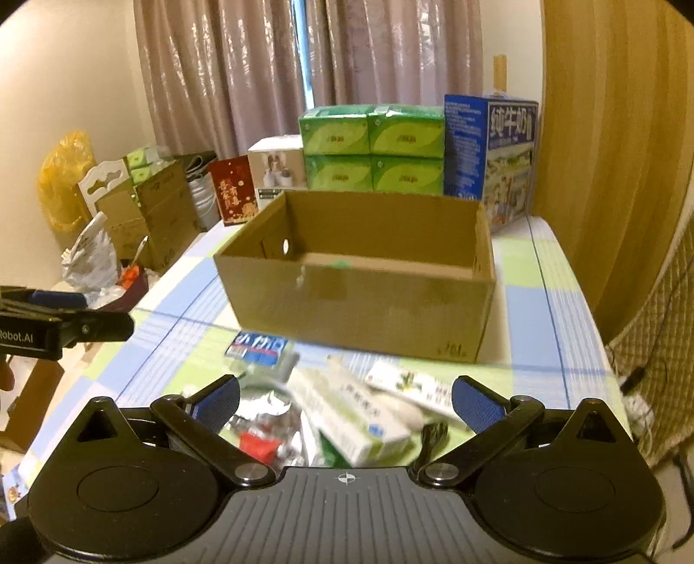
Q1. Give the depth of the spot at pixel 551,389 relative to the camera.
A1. The spot at pixel 551,389 is at a depth of 12.8 inches.

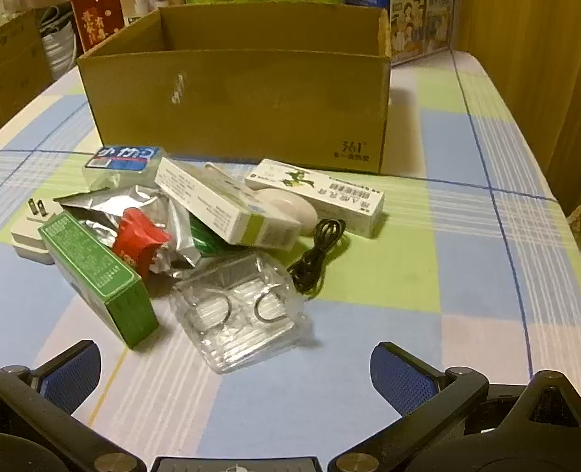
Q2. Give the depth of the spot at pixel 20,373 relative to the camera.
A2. The spot at pixel 20,373 is at a depth of 3.1 inches.

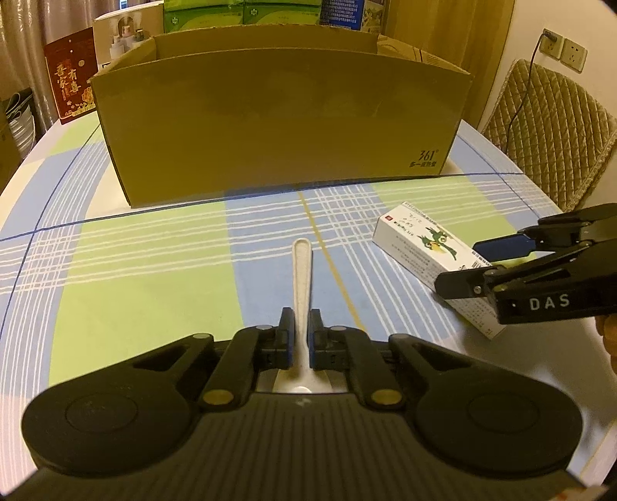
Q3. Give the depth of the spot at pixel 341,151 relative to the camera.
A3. The spot at pixel 341,151 is at a depth of 9.6 inches.

